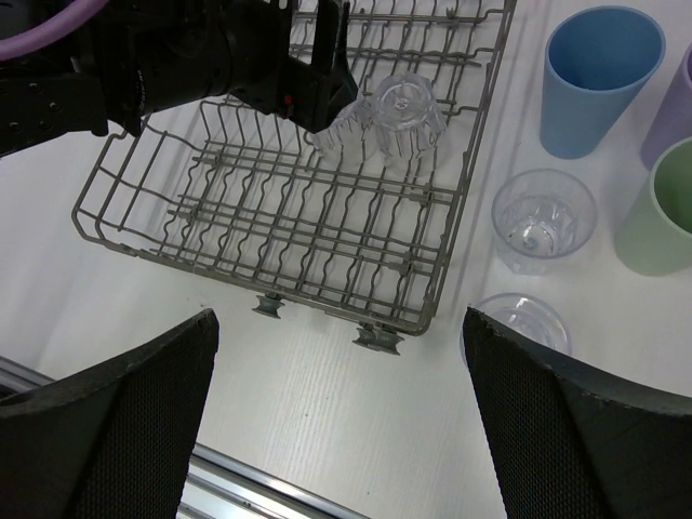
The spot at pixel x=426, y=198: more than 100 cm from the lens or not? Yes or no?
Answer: no
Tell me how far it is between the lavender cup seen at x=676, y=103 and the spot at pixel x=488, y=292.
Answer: 22.3 cm
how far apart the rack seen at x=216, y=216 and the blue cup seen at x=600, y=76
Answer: 45.4 cm
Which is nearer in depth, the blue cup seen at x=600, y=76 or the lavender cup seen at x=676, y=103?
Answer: the lavender cup
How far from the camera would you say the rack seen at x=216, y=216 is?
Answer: 55.0 cm
